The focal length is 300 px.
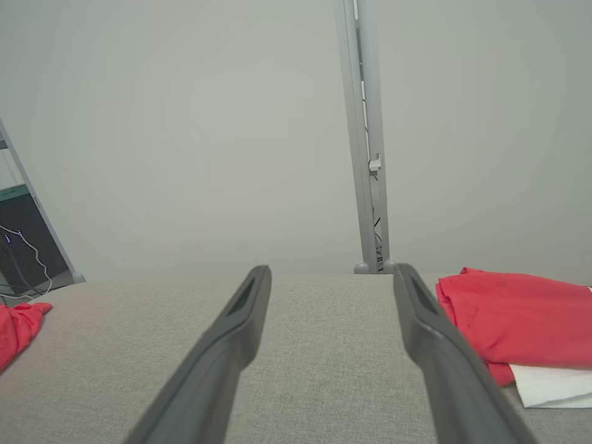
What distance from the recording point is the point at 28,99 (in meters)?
0.868

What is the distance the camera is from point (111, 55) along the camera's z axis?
2.476 feet

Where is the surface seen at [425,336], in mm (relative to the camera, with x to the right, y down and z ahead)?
(33, 29, 72)

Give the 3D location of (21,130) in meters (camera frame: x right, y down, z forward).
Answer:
(-0.763, -0.254, 0.914)

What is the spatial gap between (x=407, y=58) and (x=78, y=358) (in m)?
0.699

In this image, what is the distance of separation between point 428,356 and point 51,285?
2173 mm

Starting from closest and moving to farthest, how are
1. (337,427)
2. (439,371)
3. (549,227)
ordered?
1. (439,371)
2. (337,427)
3. (549,227)

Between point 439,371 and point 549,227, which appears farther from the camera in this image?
point 549,227

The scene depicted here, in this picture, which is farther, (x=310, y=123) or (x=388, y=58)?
(x=310, y=123)

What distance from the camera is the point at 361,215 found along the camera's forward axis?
71.2cm

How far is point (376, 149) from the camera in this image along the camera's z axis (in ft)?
2.161

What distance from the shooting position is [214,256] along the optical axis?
0.871 meters

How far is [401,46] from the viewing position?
57.9 centimetres

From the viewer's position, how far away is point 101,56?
2.506ft

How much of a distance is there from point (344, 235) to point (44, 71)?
851 millimetres

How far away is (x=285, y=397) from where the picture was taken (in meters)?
0.248

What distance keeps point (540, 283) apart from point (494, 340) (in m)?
0.107

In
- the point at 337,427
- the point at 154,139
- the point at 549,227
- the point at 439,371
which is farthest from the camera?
the point at 154,139

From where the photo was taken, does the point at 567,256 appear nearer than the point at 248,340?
No

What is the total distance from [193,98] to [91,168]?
1.258ft

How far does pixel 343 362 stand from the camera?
27.2 centimetres

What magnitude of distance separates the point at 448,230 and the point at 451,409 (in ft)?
2.255

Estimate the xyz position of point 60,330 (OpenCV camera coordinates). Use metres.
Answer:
(-0.328, 0.152, 0.437)
